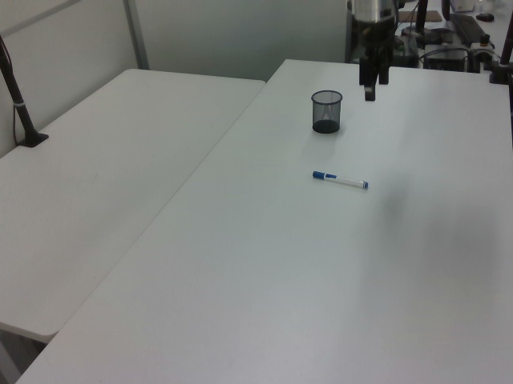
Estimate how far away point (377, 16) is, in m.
0.971
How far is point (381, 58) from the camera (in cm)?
103.5
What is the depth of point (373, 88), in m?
1.051
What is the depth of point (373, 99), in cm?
106.6
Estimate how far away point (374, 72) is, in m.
1.039
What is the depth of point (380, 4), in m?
0.958
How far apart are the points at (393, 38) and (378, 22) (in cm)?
5.3
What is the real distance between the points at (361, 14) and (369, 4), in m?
0.027
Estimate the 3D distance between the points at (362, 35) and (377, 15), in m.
0.056
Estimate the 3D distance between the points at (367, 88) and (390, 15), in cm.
15.3
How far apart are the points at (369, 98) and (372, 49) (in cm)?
10.3
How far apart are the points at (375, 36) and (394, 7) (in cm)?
6.4
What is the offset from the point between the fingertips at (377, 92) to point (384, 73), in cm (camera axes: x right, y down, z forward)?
2.0, -4.7, 1.3
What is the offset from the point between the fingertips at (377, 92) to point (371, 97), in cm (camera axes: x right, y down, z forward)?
-2.4, 2.0, -4.8
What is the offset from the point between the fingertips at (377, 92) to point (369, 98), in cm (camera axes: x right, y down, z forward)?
-2.7, 2.2, -4.6
